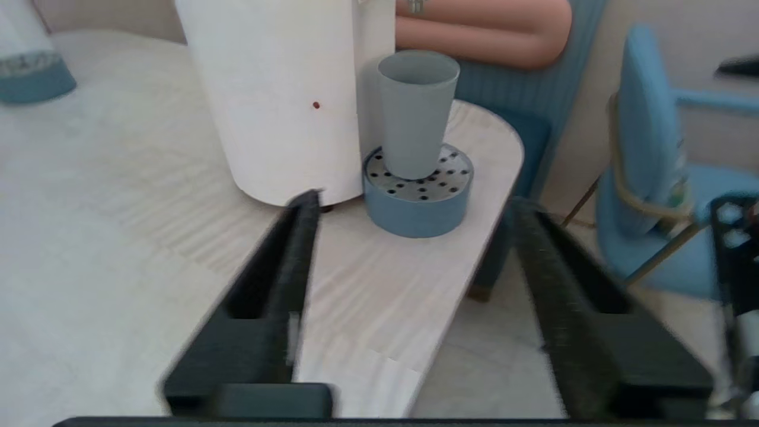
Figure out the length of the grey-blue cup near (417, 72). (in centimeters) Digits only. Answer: 13.2
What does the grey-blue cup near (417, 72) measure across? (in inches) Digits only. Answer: 2.6
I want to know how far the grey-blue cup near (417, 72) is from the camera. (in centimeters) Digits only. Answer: 40.7
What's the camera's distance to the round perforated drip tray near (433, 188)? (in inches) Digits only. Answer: 16.3
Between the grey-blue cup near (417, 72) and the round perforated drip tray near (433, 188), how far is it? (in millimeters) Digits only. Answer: 124
